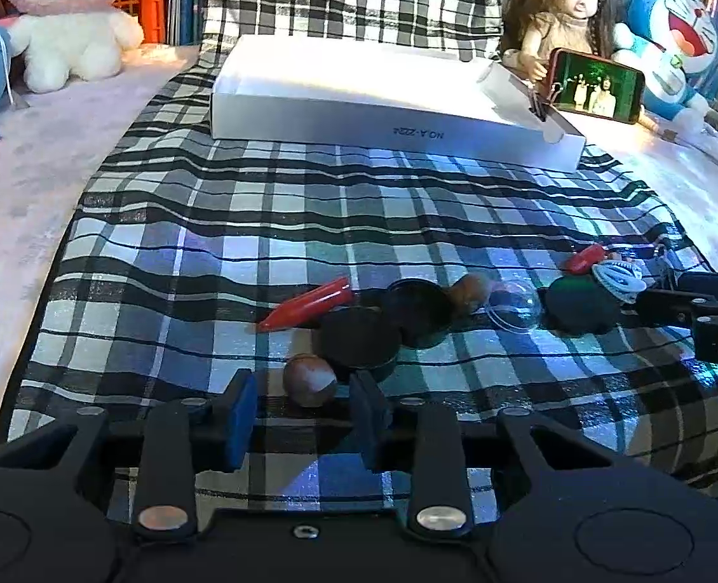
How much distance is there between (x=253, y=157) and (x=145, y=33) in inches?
14.50

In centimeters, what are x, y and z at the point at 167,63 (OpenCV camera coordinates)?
(-22.0, -26.7, 47.8)

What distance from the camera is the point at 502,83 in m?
0.482

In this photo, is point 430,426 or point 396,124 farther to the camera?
point 396,124

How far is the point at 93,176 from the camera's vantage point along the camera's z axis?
25.6cm

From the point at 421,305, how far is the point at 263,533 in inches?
6.01

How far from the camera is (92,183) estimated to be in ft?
0.809

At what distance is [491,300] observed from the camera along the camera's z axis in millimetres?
228

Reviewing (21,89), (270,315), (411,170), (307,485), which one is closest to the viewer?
(307,485)

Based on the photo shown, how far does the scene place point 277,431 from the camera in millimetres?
164

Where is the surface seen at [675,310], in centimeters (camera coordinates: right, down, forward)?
(16.5, 1.2, 20.7)

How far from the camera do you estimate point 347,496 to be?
5.83 inches

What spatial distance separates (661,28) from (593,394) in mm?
656

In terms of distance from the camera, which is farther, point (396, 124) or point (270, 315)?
point (396, 124)

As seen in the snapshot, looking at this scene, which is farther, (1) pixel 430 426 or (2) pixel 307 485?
(2) pixel 307 485

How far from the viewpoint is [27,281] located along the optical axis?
194 mm

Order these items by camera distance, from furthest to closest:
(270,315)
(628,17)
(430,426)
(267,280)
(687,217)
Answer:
(628,17) → (687,217) → (267,280) → (270,315) → (430,426)

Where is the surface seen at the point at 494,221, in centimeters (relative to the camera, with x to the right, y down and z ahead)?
(8.4, -4.2, 28.2)

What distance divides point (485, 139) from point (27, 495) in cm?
35.3

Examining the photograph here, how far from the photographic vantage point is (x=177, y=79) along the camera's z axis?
0.404m

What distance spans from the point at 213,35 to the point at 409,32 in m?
0.246

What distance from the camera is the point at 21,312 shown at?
18.0cm

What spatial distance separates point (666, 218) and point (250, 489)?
13.63 inches
